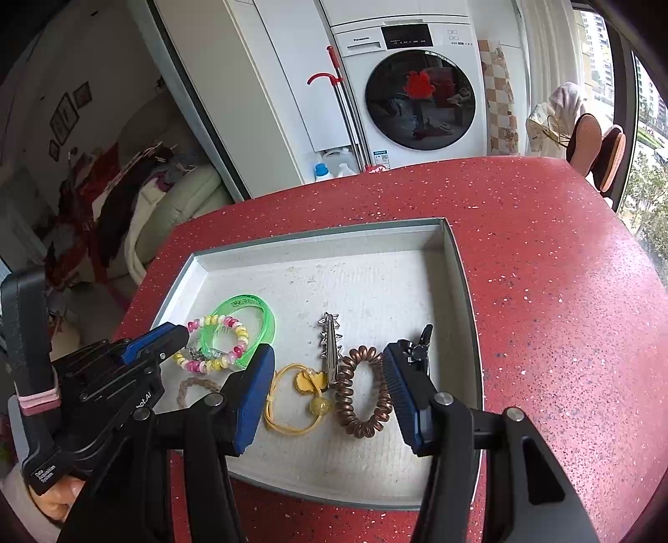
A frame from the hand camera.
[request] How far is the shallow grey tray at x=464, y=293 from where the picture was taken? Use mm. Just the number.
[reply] 157
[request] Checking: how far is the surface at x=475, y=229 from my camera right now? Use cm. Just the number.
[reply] 23.0
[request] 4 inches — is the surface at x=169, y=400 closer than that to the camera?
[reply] nope
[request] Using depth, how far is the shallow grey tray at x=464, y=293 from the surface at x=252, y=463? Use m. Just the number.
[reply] 0.194
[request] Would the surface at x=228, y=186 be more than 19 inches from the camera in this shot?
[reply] yep
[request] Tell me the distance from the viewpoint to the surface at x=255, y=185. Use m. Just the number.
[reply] 1.036
